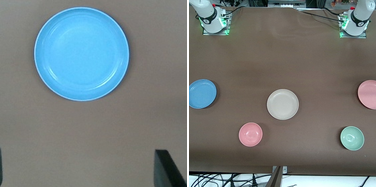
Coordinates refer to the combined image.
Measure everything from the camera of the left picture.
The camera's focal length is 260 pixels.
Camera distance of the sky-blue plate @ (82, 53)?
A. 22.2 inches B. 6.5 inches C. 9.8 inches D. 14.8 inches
A. 22.2 inches

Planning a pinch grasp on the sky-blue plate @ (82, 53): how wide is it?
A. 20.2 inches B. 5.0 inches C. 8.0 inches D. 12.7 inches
C. 8.0 inches

